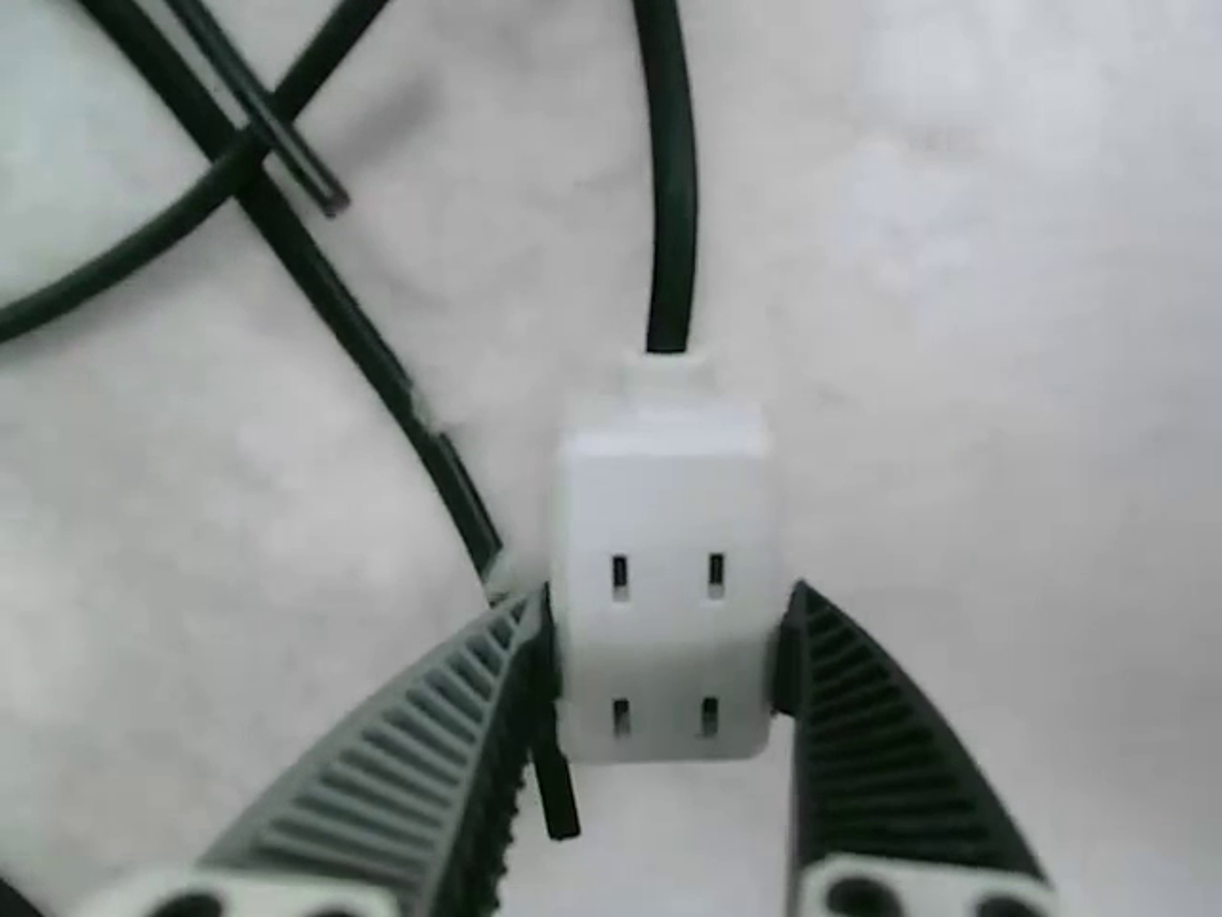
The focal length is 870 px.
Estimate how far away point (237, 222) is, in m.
0.10
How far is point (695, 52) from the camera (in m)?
0.10
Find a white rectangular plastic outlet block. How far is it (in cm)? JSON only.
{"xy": [669, 602], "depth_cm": 11.4}
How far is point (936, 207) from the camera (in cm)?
10.3
